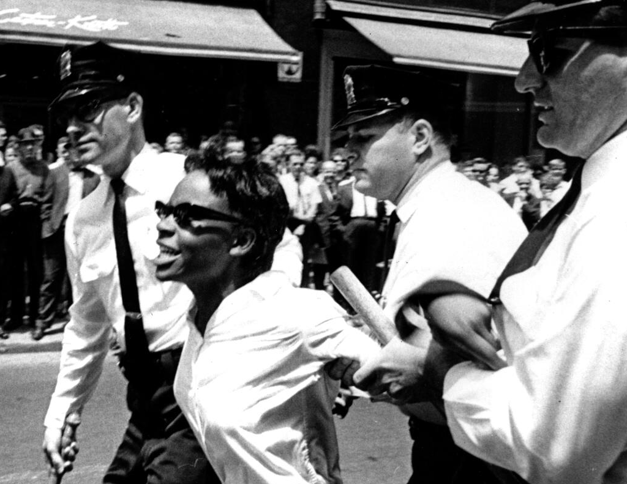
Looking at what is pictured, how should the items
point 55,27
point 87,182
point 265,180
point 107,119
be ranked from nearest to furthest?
point 265,180, point 107,119, point 87,182, point 55,27

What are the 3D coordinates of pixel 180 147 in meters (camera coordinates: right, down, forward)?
(-1.42, -1.01, 9.93)

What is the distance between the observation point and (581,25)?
1.36 meters

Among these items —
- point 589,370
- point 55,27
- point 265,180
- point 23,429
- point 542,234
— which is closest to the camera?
point 589,370

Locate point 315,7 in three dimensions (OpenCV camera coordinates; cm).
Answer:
(3, -342, 1351)

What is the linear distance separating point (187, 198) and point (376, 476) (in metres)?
2.73

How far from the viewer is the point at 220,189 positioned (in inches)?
96.9

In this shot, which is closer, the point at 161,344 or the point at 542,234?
the point at 542,234

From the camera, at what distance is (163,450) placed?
8.56ft

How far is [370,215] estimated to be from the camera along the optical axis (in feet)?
31.5

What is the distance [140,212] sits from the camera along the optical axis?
293cm

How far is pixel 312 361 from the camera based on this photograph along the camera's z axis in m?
2.26

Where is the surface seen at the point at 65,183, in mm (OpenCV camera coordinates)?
(-2285, -536, 8527)

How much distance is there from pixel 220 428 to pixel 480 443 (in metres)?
0.97

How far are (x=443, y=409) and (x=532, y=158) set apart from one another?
12.9 meters

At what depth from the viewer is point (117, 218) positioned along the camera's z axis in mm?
2887

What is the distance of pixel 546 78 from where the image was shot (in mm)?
1458

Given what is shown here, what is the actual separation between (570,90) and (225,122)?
11.4 metres

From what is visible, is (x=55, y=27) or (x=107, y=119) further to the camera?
(x=55, y=27)

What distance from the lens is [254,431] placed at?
2.17 meters

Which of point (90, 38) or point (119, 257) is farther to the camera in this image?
point (90, 38)

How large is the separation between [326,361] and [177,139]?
798 centimetres

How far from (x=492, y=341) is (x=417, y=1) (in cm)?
1359
